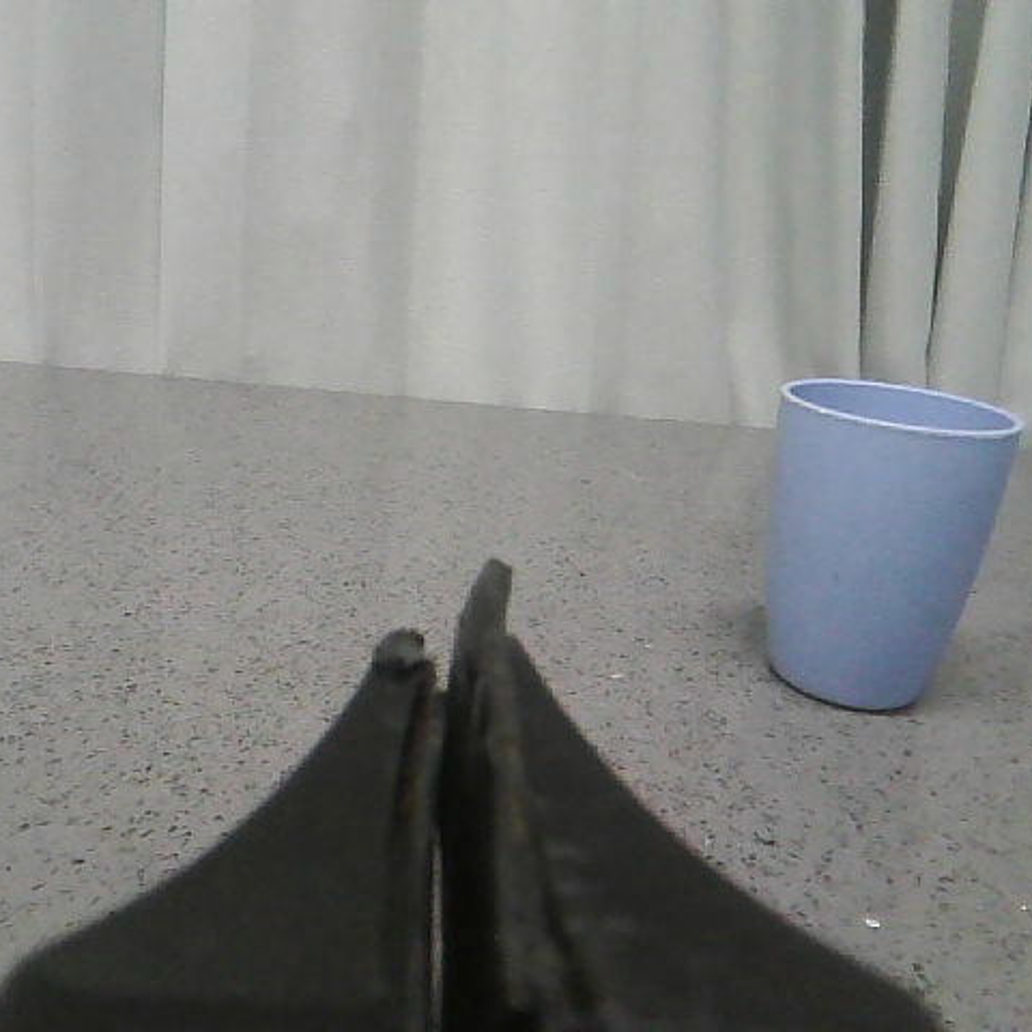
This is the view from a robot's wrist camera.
How far away does the blue cup sit from the point where this was shot? No need to be exact.
Answer: about 34 cm
What's the real length of the blue cup, longest dimension? No need to be exact.
Answer: about 12 cm
